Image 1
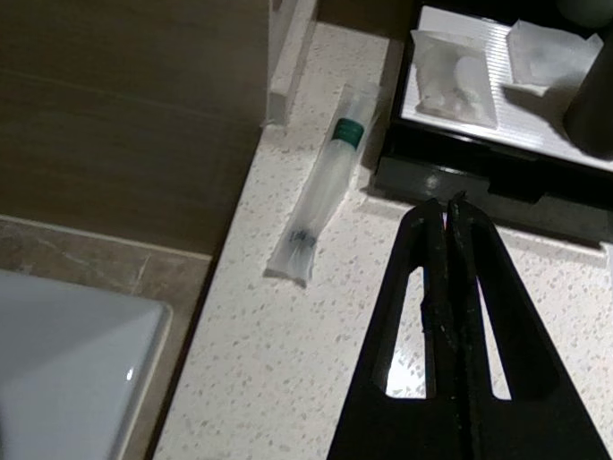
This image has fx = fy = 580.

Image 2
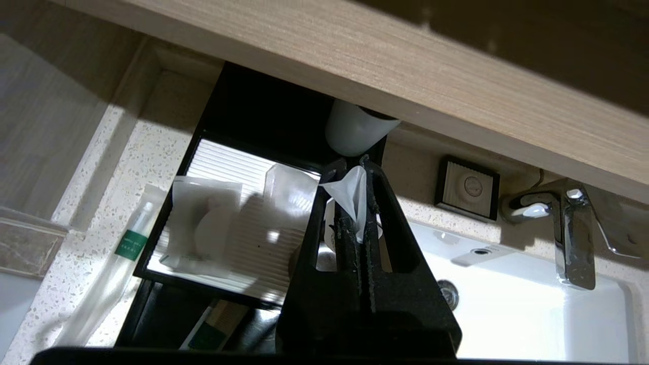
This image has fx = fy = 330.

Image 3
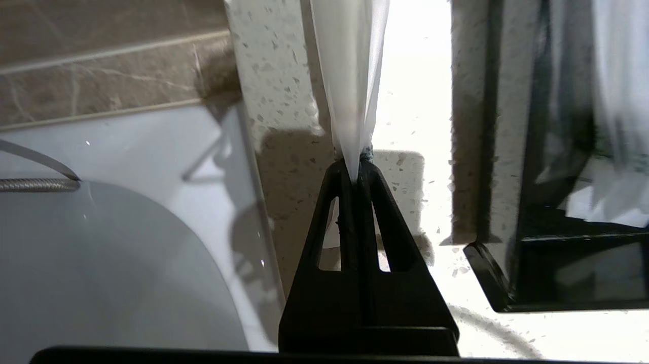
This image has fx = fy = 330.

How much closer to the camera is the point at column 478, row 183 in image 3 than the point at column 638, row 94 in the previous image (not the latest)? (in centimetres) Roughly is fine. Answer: 5 cm
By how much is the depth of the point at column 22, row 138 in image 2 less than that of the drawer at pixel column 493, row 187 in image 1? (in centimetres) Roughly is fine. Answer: 20 cm
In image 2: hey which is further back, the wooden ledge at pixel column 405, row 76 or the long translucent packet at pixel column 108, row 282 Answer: The long translucent packet
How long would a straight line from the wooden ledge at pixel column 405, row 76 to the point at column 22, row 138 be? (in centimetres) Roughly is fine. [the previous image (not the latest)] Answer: 30 cm
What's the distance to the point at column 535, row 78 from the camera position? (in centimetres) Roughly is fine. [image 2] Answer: 19 cm
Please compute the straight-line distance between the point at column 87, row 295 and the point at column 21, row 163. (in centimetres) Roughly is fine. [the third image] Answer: 70 cm
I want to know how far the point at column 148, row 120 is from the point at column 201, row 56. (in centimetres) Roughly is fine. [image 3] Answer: 10 cm
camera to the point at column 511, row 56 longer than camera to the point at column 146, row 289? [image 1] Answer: Nope
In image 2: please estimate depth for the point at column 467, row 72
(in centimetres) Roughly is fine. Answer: 18 cm
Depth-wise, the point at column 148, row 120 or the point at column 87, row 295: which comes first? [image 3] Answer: The point at column 148, row 120
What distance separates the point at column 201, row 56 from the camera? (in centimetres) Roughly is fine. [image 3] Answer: 41 cm
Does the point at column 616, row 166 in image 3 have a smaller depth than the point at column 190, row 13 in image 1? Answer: Yep
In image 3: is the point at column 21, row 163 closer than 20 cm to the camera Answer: Nope
